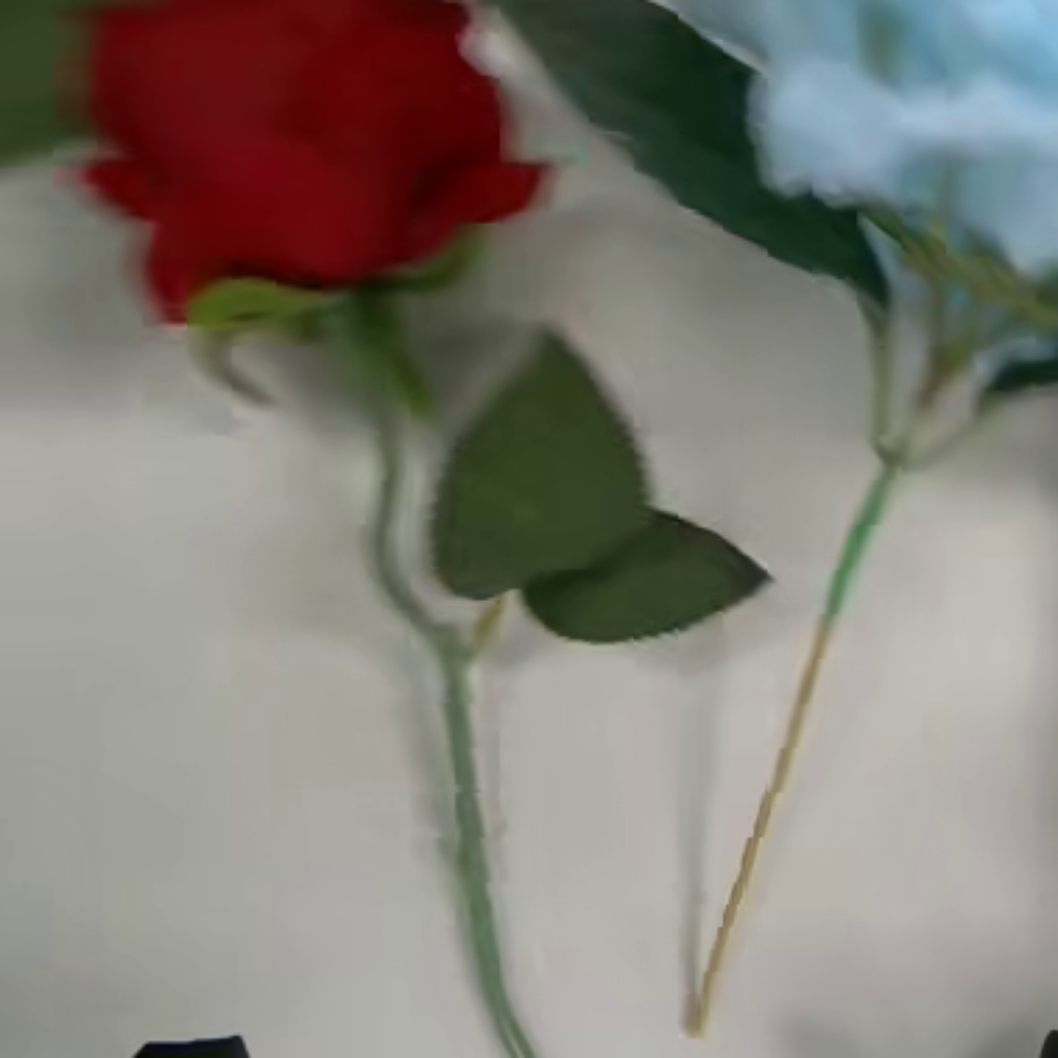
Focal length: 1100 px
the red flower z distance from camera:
19.1 centimeters
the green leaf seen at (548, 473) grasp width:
4.2 centimeters
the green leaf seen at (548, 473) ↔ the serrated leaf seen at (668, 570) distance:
4.5 centimeters
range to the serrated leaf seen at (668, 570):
23.0 centimeters
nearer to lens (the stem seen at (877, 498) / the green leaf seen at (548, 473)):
The green leaf
